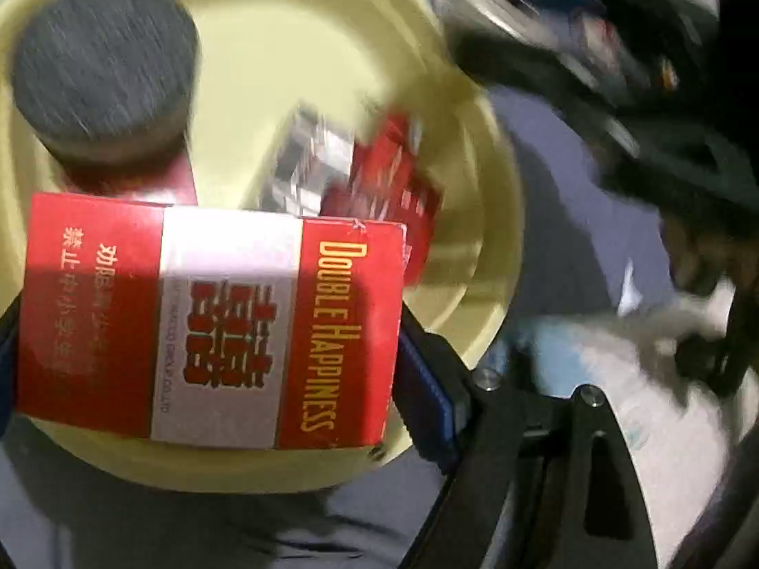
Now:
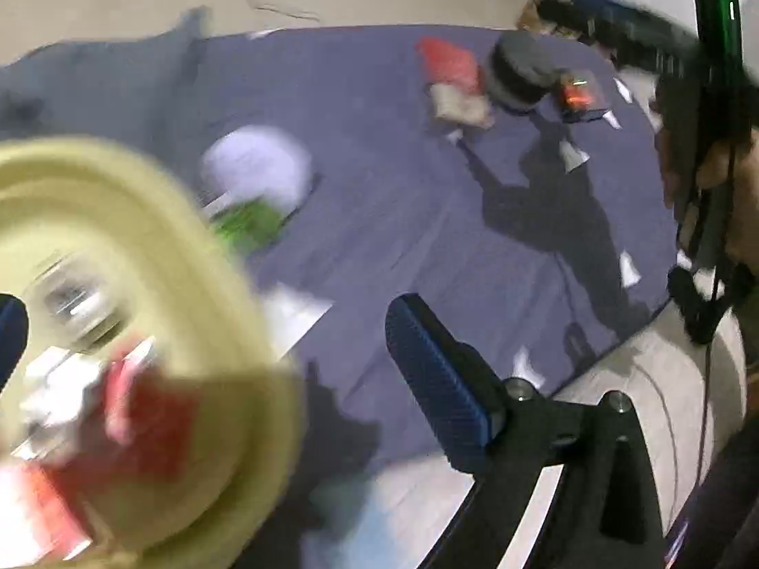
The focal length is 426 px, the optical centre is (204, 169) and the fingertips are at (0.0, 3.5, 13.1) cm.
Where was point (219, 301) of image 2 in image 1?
[464, 112]
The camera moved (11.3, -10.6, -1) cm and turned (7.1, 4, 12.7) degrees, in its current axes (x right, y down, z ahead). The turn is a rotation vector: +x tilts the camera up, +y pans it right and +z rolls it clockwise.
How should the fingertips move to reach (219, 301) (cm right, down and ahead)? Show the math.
Same point in image 1: (464, 112)
Lens distortion: too large to triangulate
Depth ~ 21.4 cm
Right of the camera ~ 0.8 cm
Down from the camera ~ 6.8 cm
From the fingertips = (right, down, depth) - fingertips = (0.8, 6.8, 21.4) - (0.0, 3.5, 13.1) = (0.8, 3.3, 8.3) cm
Between the fingers? no
